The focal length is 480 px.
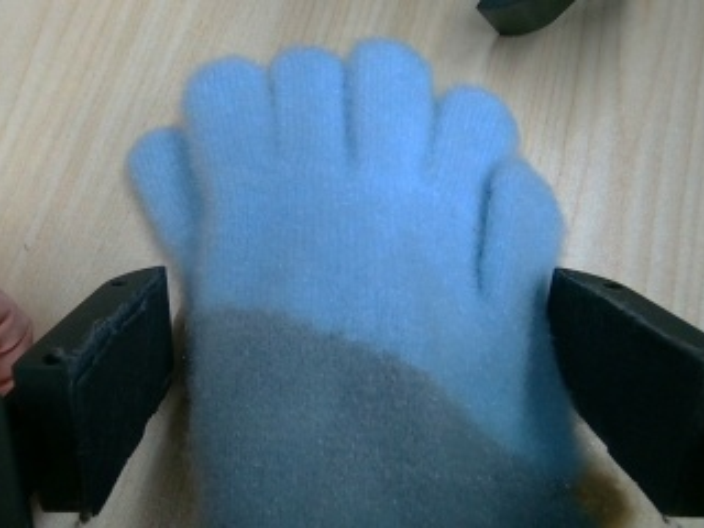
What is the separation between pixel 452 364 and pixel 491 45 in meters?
0.09

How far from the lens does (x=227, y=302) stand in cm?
8.1

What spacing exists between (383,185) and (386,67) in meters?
0.03

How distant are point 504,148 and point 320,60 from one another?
4.3cm

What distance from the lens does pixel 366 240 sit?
0.08m

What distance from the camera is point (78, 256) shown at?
0.345ft

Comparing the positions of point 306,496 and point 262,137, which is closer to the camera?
point 306,496

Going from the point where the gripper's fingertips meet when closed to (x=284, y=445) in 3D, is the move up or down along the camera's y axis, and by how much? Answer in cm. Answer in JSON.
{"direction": "down", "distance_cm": 2.0}

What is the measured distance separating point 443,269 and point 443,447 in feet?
0.10

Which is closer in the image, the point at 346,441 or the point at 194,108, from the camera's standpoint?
the point at 346,441

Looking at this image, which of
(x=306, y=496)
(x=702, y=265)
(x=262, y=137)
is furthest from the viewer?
(x=702, y=265)

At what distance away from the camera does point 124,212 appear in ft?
0.36

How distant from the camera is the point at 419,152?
0.10 m

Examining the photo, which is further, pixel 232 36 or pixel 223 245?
pixel 232 36

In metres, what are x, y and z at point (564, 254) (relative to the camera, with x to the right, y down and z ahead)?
(0.049, -0.002, 0.115)

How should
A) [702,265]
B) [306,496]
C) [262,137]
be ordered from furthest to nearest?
[702,265] > [262,137] > [306,496]

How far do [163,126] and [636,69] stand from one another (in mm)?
125

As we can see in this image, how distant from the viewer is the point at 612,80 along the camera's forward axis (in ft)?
0.43

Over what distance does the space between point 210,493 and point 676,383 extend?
2.67 inches

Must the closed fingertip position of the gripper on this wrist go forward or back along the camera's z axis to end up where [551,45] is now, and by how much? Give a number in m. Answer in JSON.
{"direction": "forward", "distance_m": 0.019}

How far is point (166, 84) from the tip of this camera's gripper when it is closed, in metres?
0.07

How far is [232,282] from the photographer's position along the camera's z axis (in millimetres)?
82

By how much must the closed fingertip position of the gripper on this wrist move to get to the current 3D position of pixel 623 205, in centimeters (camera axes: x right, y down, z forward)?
(6.5, -2.2, 0.7)

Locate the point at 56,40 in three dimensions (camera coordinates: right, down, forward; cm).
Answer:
(-7.9, -6.0, 12.2)

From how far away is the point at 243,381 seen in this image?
0.07m

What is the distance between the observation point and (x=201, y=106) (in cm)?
9.5

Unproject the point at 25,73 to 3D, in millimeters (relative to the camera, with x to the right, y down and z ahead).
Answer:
(-86, -50, 118)
